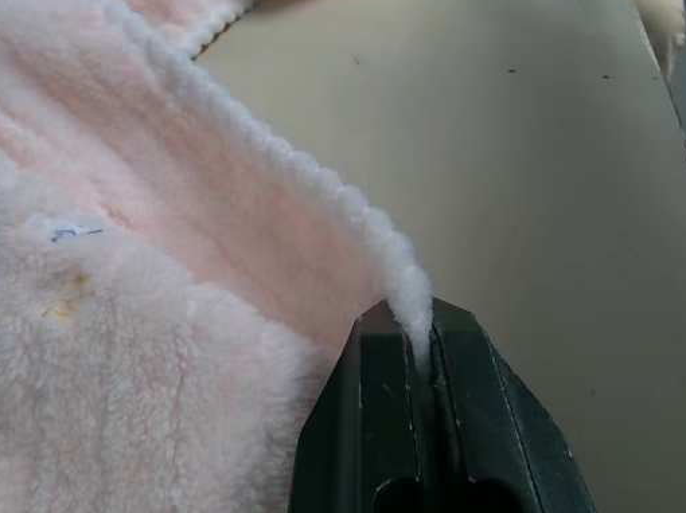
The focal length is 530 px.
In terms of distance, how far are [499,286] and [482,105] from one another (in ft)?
0.291

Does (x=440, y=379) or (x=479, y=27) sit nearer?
(x=440, y=379)

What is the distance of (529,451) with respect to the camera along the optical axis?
0.064 m

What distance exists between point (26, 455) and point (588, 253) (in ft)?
0.417

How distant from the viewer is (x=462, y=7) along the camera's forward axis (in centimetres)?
23.6

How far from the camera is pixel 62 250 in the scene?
3.94 inches

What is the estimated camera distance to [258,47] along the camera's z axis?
20.3 cm

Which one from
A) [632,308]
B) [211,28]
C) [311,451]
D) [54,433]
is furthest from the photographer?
[211,28]

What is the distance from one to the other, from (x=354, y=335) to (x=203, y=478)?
0.097 feet

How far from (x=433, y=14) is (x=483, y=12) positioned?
2.3 centimetres

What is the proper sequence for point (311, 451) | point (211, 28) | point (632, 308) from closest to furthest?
point (311, 451)
point (632, 308)
point (211, 28)

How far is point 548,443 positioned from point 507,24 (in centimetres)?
20.6

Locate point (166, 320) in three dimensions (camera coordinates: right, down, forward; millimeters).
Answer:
(-30, 11, 89)

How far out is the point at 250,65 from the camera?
0.621 feet

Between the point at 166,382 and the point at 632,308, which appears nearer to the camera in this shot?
the point at 166,382

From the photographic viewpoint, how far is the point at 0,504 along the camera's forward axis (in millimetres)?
82

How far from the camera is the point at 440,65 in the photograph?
201mm

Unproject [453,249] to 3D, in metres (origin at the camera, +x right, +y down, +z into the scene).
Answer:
(0.025, -0.001, 0.120)

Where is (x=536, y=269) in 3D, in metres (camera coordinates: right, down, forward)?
(0.046, 0.003, 0.125)

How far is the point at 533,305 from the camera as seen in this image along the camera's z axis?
115 mm

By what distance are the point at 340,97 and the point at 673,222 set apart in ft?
0.354

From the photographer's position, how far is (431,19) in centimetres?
22.8
